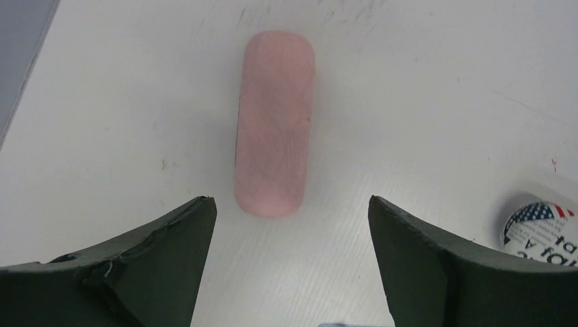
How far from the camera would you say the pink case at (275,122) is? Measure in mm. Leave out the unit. 243
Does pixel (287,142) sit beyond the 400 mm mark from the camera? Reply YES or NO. NO
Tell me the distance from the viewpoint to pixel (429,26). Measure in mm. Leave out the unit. 265
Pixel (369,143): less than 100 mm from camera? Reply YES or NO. NO
